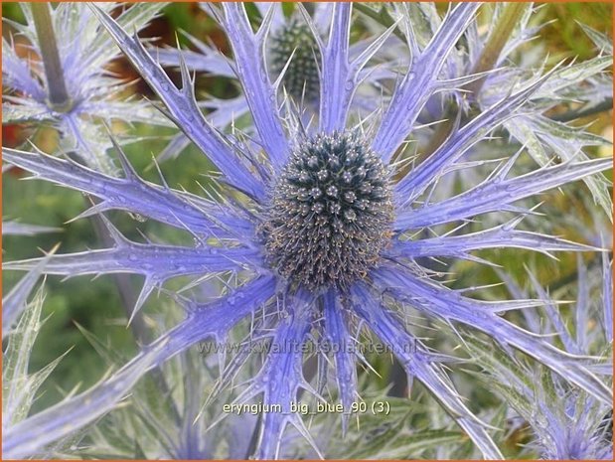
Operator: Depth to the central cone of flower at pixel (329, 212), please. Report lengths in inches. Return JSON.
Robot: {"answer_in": 6.1}
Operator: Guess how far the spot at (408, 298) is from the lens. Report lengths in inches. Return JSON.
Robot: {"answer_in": 6.1}
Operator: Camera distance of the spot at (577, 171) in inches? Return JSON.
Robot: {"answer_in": 5.9}
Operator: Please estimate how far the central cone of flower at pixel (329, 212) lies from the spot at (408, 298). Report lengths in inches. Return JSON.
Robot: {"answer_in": 0.8}
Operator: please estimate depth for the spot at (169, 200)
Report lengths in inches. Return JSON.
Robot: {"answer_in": 6.0}
